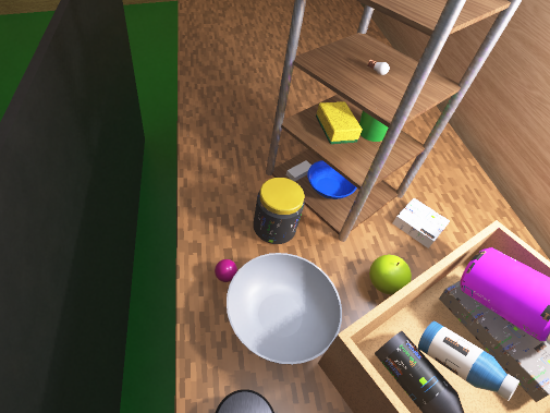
which is deeper the bowl located at (329, 181) or the sponge located at (338, 122)
bowl
Between the point at (165, 113) and the bottle located at (466, 361), which is nearer the lens?
bottle located at (466, 361)
which of the point at (393, 368) and the point at (361, 205) does the camera see from farther away
point at (361, 205)
Hey, which is nearer the camera, the point at (331, 375) or the point at (329, 230)?
point at (331, 375)
From where the camera stands, is the point at (167, 168) or the point at (65, 13) closer?
point at (65, 13)
What's the length of the vector from the point at (331, 375) to the bowl located at (329, 181) (mm)?
409
